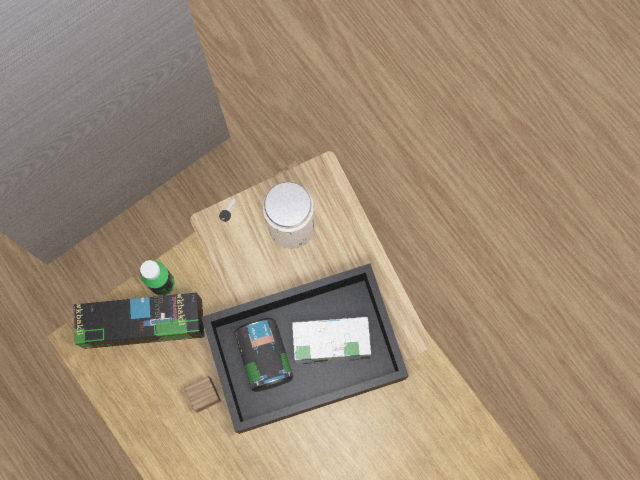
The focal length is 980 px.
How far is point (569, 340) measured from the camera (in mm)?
2388

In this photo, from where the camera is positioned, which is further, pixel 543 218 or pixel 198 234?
pixel 543 218

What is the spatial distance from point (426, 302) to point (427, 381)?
732 mm

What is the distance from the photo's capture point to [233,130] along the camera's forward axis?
2.527 metres

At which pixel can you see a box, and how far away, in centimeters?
[331,340], 163.3 centimeters

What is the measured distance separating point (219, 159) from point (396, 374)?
3.471 feet

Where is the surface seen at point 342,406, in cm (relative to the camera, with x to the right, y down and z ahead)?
(3.9, 28.6, 168.5)

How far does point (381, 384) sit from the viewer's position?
161.8 cm

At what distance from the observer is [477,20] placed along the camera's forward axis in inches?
101.80

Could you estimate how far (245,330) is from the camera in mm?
1644

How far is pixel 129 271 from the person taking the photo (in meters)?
2.446

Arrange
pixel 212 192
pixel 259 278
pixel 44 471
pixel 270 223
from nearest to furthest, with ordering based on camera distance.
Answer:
pixel 270 223 → pixel 259 278 → pixel 44 471 → pixel 212 192

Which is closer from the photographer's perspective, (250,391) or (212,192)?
(250,391)

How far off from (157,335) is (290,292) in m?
0.235

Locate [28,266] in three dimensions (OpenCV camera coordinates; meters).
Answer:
(-0.730, 0.066, 2.453)

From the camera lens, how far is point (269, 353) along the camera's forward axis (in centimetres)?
163.2

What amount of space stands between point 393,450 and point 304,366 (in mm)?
208

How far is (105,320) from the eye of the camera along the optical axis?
1.657 m

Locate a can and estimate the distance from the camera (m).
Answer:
[263, 354], 1.631 m
